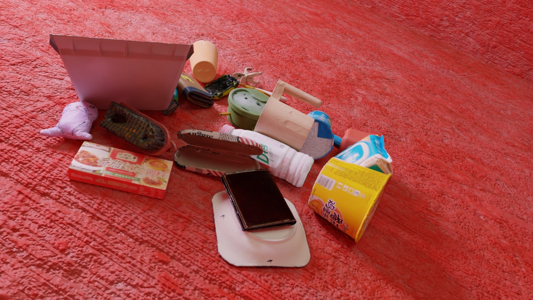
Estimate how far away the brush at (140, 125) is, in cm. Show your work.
Edges: (106, 111), (170, 147)
Actual span across the line of sight ~ 13.3 cm
Apparent span = sqrt((170 - 106)**2 + (147 - 111)**2) = 73 px
Focal length ~ 380 px
Distance = focal length * actual span / apparent span = 380 * 13.3 / 73 = 69.2 cm
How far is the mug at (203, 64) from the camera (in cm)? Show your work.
Edges: (205, 40), (201, 82)
Actual span across the line of sight ~ 10.7 cm
Apparent span = sqrt((205 - 201)**2 + (82 - 40)**2) = 42 px
Distance = focal length * actual span / apparent span = 380 * 10.7 / 42 = 96.8 cm
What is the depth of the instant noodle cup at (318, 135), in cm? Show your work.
Edges: (324, 112), (313, 158)
Actual span across the line of sight ~ 11.0 cm
Apparent span = sqrt((324 - 313)**2 + (158 - 112)**2) = 47 px
Distance = focal length * actual span / apparent span = 380 * 11.0 / 47 = 88.9 cm
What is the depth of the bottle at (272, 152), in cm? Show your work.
Edges: (219, 130), (307, 174)
Actual span across the line of sight ~ 20.0 cm
Apparent span = sqrt((307 - 219)**2 + (174 - 130)**2) = 98 px
Distance = focal length * actual span / apparent span = 380 * 20.0 / 98 = 77.6 cm
